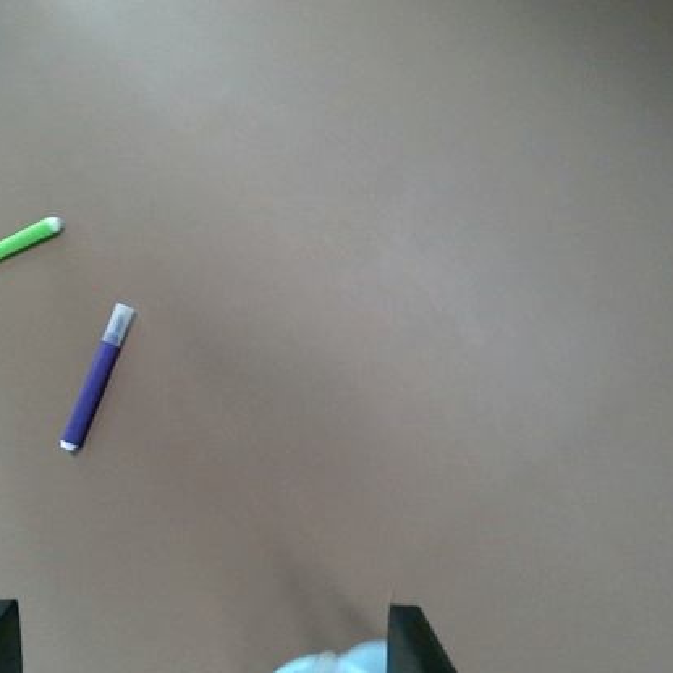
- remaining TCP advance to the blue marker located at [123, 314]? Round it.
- ~38 cm.
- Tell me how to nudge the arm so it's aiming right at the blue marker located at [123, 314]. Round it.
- 9 cm left / 8 cm up.
